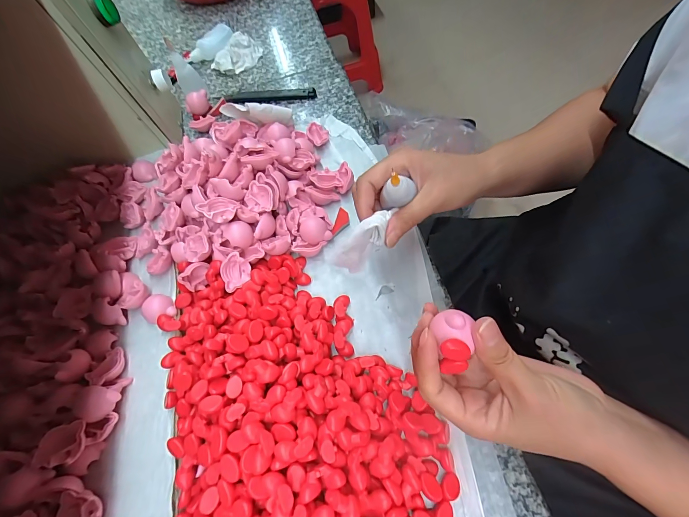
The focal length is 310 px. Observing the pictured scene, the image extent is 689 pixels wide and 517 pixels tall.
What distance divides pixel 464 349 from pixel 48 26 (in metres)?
0.429

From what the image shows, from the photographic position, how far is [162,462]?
0.806ft

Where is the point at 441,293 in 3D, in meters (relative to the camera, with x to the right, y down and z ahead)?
(0.091, 0.032, 0.291)

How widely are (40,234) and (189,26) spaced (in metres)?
0.488

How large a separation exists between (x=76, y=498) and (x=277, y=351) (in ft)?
0.595

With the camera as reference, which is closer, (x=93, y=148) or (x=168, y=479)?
(x=168, y=479)

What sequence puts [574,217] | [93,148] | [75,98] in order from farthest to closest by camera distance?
1. [93,148]
2. [75,98]
3. [574,217]

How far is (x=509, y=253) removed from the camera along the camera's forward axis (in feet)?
1.112

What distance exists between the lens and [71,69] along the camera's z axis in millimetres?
308

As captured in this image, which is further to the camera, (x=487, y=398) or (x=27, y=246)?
(x=27, y=246)

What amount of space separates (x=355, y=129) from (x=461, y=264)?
8.73 inches

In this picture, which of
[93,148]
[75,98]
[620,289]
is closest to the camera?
[620,289]

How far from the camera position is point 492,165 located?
0.252 m

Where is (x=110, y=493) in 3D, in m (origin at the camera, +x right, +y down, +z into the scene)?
(-0.182, 0.184, 0.242)

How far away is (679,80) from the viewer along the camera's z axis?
0.197m

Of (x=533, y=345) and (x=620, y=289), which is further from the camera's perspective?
(x=533, y=345)

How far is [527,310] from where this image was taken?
0.815 feet

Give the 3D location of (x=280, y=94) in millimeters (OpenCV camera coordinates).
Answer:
(-93, -237, 447)

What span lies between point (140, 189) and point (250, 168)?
15.6 cm

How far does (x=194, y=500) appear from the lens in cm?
23.4

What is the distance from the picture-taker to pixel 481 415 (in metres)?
0.183

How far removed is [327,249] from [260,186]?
0.304ft

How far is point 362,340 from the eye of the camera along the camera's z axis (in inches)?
11.04
